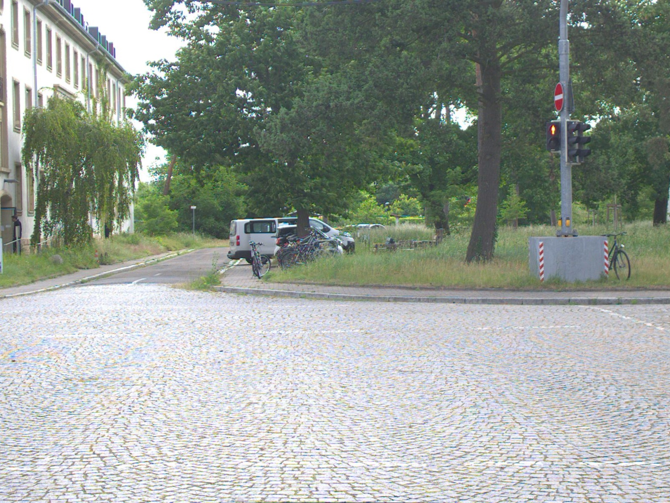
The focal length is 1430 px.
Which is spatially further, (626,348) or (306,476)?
(626,348)

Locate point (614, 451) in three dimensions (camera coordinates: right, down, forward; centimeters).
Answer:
(184, 131, 947)

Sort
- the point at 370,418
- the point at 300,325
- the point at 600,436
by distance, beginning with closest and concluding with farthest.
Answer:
the point at 600,436 < the point at 370,418 < the point at 300,325

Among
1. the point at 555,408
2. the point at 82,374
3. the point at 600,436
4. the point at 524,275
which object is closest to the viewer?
the point at 600,436

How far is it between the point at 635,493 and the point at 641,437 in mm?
1971

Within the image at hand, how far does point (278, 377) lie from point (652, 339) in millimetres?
6063

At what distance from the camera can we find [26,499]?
7.92 meters

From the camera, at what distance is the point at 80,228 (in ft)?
194

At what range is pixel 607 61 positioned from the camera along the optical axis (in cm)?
3206

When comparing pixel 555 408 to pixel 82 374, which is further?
pixel 82 374

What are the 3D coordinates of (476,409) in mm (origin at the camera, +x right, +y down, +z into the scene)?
(1125, 1250, 11426)

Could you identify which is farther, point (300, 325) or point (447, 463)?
point (300, 325)

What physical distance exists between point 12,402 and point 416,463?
4566 mm

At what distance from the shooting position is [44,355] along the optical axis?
16843 mm

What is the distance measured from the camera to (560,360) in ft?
51.3

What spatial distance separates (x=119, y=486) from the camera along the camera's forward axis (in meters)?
8.28

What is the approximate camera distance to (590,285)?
2904cm

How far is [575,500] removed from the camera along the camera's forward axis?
784cm

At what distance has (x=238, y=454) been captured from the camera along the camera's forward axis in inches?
368

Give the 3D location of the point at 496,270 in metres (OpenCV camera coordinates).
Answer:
(3.44, 0.39, 30.65)

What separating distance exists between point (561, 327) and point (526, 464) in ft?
35.8

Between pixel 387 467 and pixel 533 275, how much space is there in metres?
22.1

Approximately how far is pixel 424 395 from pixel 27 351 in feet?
22.4
